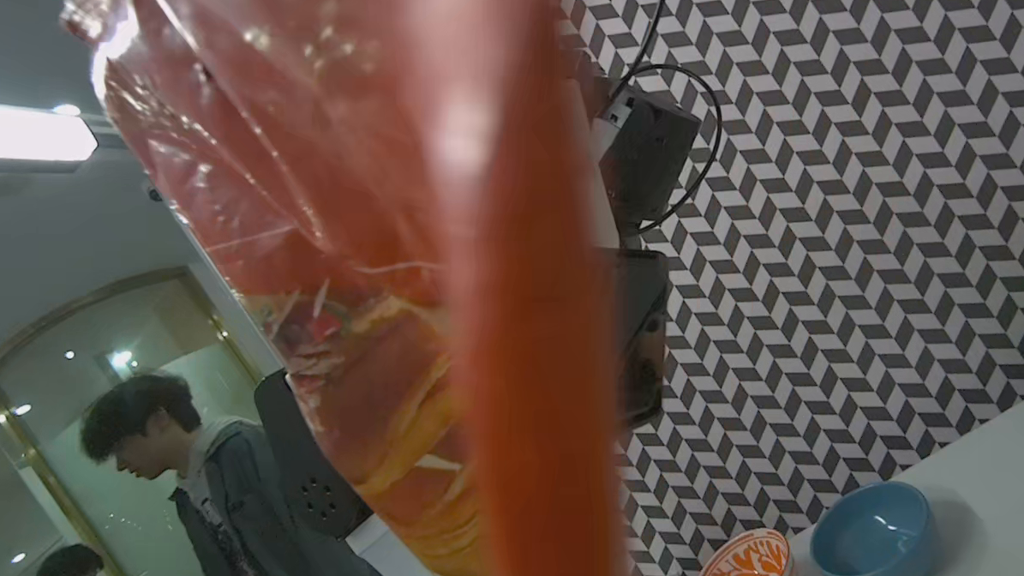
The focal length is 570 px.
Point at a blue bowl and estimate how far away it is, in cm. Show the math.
Position in the image: (873, 536)
Opposite edges: (813, 558), (936, 529)
Apparent span = √((936 − 813)² + (558 − 529)²) = 126 px
True span ≈ 11.6 cm
Depth = focal length × true span ÷ apparent span = 570 × 11.6 ÷ 126 = 52.5 cm
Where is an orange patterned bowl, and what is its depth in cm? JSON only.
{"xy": [753, 557], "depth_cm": 59.6}
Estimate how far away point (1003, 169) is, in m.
0.592
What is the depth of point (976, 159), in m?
0.595
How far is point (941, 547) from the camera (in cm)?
49.9
